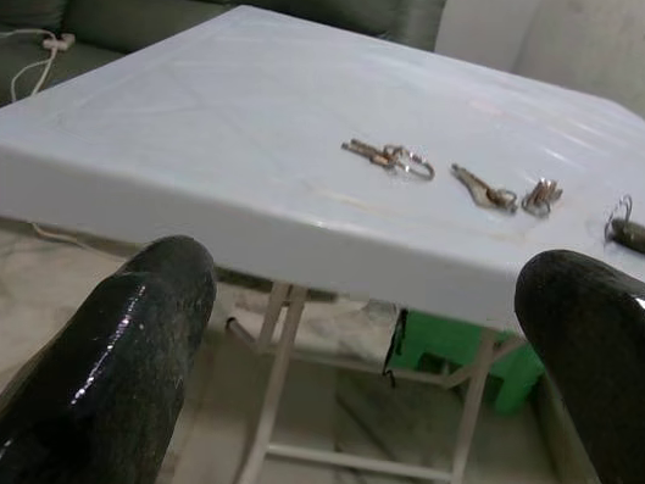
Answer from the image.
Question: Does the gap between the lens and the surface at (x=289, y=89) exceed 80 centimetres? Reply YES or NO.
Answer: NO

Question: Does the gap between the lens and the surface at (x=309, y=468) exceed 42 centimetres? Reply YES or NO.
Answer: YES

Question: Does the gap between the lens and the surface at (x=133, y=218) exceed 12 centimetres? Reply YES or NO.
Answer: YES

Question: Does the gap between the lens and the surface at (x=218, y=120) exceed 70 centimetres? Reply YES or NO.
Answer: NO

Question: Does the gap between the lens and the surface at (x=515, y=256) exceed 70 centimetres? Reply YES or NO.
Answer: NO

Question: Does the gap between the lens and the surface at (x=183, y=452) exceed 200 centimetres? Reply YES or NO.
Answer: NO

